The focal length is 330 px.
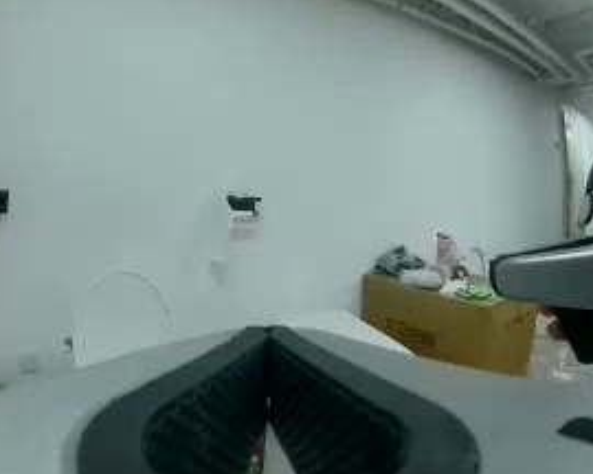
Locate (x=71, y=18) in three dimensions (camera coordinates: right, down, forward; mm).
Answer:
(-1031, -967, 1097)

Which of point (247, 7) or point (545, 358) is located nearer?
point (247, 7)

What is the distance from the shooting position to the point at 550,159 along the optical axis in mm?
3688

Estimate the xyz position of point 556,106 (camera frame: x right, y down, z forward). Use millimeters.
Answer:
(3747, -1659, 3873)

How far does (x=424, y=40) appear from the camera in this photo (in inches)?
89.77

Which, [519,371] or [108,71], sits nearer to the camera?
[108,71]

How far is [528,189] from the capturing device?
3308 millimetres

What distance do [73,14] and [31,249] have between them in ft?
3.599

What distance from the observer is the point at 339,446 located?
0.265 feet

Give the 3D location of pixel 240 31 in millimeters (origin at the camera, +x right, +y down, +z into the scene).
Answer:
(-287, -1086, 1522)

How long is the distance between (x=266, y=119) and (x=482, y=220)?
2186mm

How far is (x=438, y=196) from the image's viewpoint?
7.981ft

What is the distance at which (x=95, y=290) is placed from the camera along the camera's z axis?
42.20 inches

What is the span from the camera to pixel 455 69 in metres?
2.502

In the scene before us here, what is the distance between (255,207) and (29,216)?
1058 millimetres

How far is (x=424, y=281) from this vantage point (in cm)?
176.8

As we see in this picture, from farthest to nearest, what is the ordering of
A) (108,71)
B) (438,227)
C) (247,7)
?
1. (438,227)
2. (247,7)
3. (108,71)

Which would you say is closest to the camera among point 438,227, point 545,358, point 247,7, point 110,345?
point 110,345

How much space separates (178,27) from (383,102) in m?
1.380

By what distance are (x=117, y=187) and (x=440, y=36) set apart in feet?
8.968

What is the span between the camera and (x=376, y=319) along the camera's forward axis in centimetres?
200.9

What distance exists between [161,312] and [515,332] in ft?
5.272

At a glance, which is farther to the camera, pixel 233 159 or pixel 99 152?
pixel 233 159
